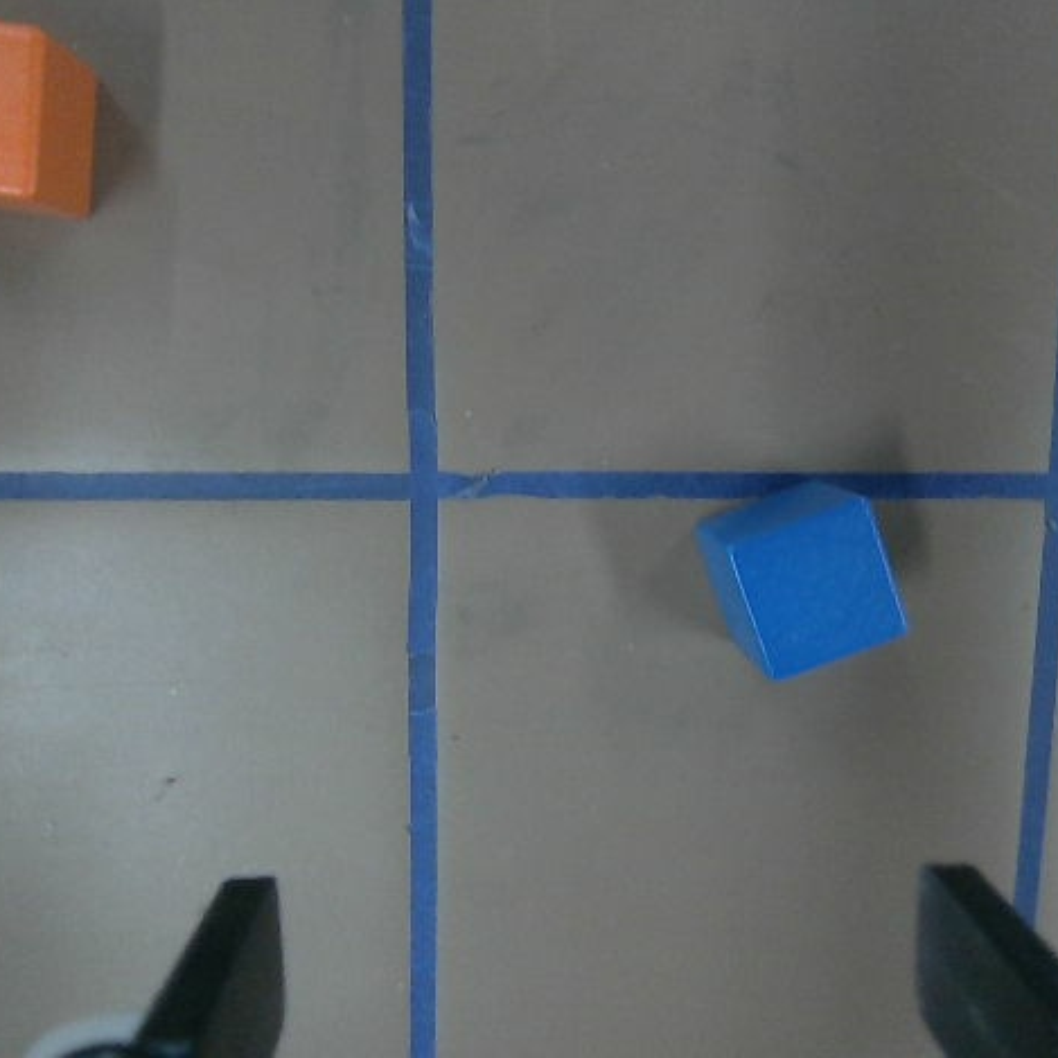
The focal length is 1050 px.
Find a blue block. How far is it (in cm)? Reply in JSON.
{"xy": [797, 567], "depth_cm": 33.9}
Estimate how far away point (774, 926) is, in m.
0.412
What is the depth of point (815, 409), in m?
0.384
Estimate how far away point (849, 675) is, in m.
0.399
